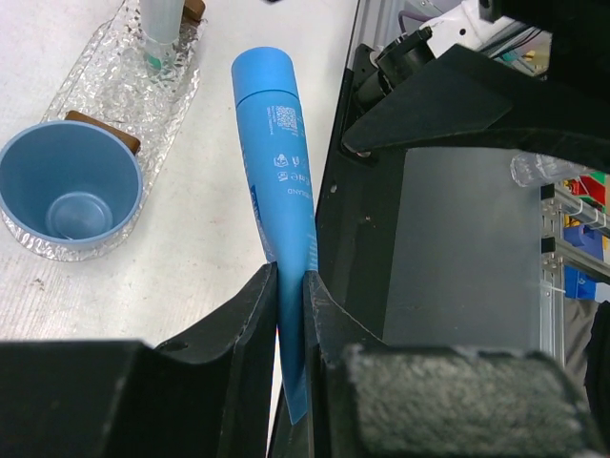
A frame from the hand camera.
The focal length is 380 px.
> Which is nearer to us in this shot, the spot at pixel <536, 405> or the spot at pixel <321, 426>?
The spot at pixel <536, 405>
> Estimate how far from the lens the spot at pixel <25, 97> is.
36.2 centimeters
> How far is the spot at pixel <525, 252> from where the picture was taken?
71.9 centimeters
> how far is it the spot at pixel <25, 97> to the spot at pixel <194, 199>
18.8 centimeters
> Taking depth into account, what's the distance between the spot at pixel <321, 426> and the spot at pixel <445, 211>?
61.7 centimeters
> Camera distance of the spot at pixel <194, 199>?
42.6 centimeters
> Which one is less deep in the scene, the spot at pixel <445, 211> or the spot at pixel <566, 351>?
The spot at pixel <445, 211>
